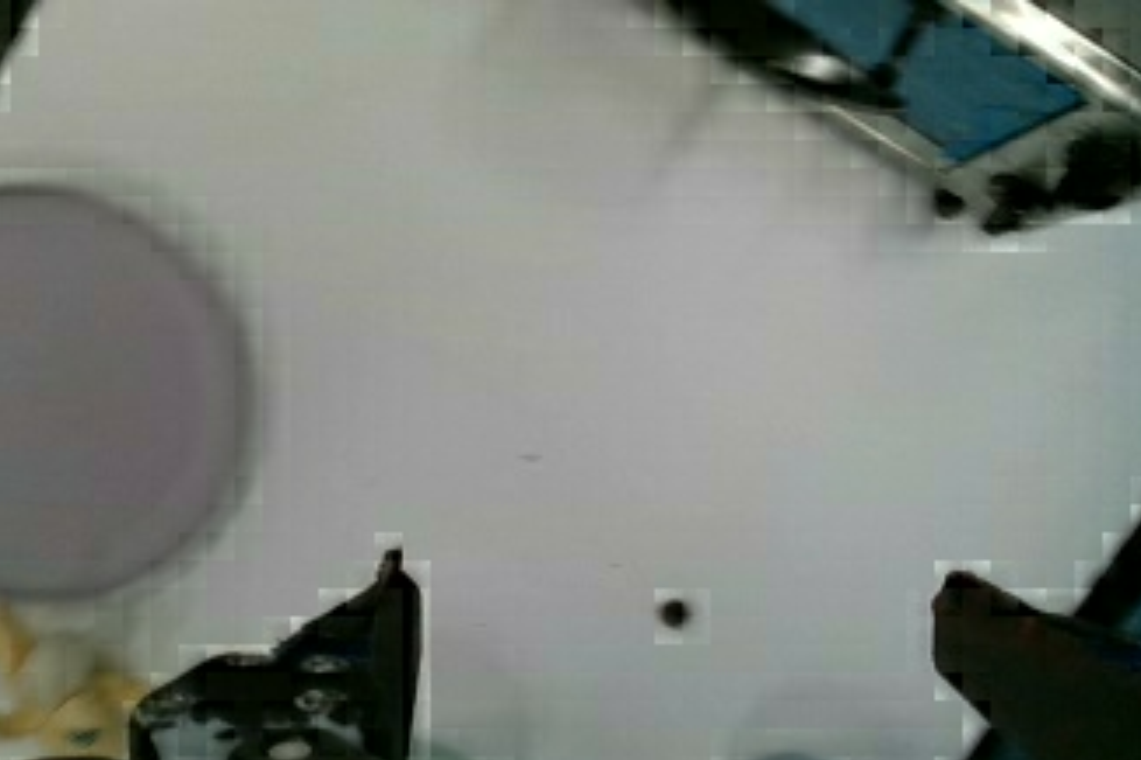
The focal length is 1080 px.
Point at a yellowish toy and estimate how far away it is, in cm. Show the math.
Position in the image: (75, 695)
Endpoints: (40, 740), (72, 636)
Apparent size = √((72 − 40)² + (740 − 636)²) = 109 px
Physical size ≈ 5.1 cm
Depth = focal length × physical size / apparent size = 1080 × 5.1 / 109 = 50.5 cm
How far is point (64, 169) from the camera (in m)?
0.523
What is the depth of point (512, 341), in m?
0.541
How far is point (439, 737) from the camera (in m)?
0.518
